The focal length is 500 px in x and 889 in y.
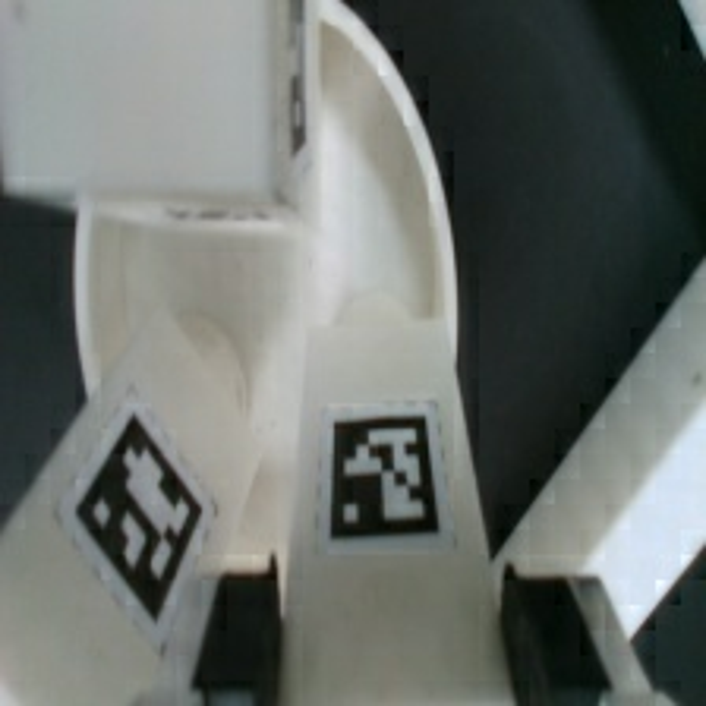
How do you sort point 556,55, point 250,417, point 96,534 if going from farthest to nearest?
point 250,417 → point 556,55 → point 96,534

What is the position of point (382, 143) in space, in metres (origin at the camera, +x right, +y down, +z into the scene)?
(0.007, -0.034, 0.146)

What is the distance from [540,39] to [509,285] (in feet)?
0.134

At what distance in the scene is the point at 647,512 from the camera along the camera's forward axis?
0.133 m

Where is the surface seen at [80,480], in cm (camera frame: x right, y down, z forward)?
(-6.2, 1.7, 11.2)

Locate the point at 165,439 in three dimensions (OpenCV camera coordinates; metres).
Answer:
(-0.050, 0.014, 0.130)

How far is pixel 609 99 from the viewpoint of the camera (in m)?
0.144

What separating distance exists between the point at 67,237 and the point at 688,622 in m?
0.221

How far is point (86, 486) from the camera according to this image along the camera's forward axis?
0.369 feet

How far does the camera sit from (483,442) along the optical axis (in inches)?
6.49

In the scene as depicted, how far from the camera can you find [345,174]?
0.492 ft

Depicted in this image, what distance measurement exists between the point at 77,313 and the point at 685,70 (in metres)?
0.188

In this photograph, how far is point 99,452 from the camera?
0.117 m

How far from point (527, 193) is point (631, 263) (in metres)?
0.034

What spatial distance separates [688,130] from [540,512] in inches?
3.00

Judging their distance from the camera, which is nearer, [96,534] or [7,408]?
[96,534]

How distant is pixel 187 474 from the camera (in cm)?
13.1

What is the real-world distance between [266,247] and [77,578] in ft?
0.247

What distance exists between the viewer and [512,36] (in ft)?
0.466

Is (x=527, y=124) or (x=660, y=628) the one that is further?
(x=660, y=628)

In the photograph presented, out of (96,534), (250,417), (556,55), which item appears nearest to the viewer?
(96,534)

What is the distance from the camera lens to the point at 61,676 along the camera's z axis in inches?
3.82
